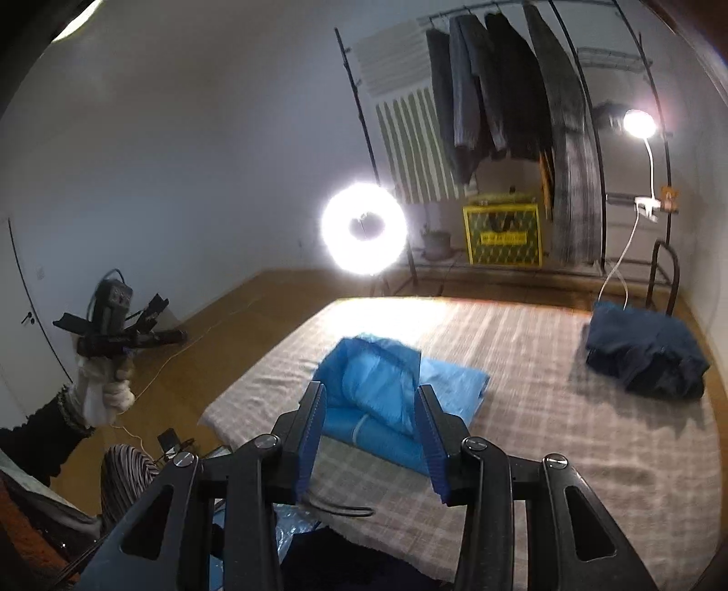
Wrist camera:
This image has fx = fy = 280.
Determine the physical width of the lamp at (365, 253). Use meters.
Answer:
Approximately 0.297 meters
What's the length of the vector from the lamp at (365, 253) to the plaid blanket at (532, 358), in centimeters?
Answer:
Approximately 68.0 centimeters
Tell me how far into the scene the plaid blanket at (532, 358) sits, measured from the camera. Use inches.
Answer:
Approximately 20.4 inches
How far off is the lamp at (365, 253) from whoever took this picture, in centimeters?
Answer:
Approximately 100.5 centimeters
